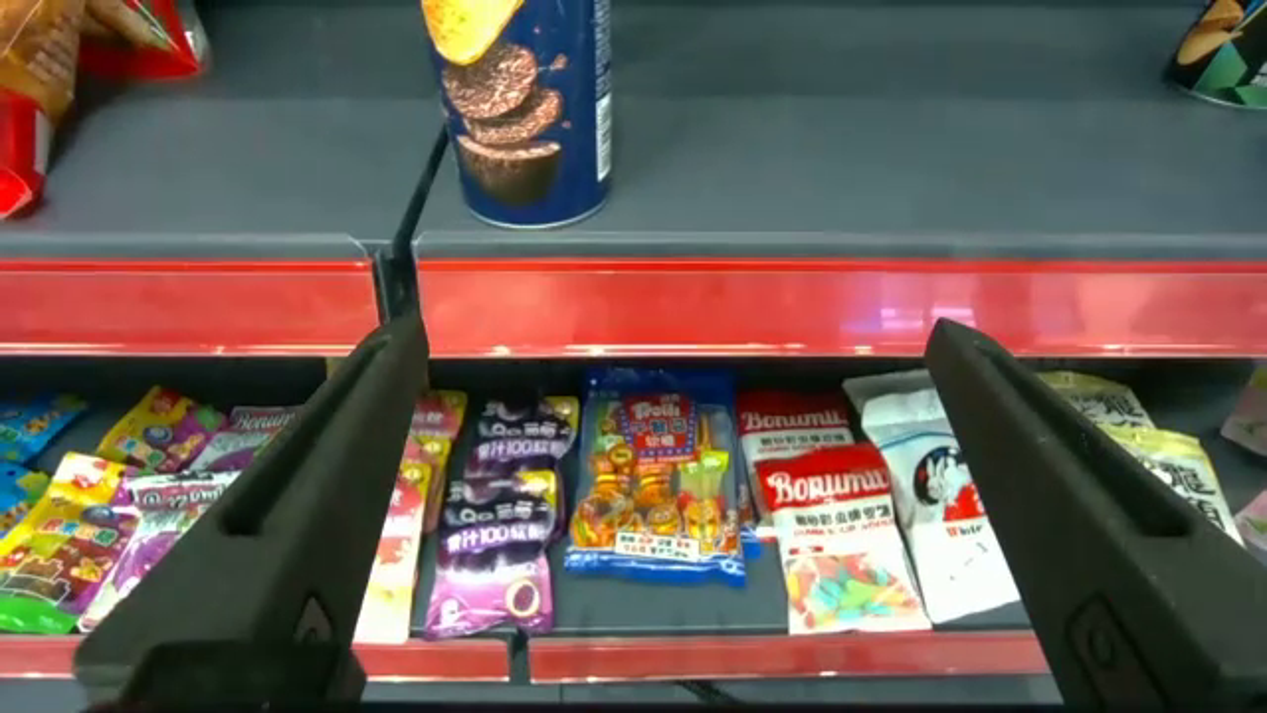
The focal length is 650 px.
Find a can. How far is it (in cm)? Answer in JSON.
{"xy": [521, 50], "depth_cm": 22.1}
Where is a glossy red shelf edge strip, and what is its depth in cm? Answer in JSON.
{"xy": [992, 652], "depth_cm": 57.5}
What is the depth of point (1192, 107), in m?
0.351
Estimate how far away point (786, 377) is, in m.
0.740
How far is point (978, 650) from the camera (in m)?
0.574
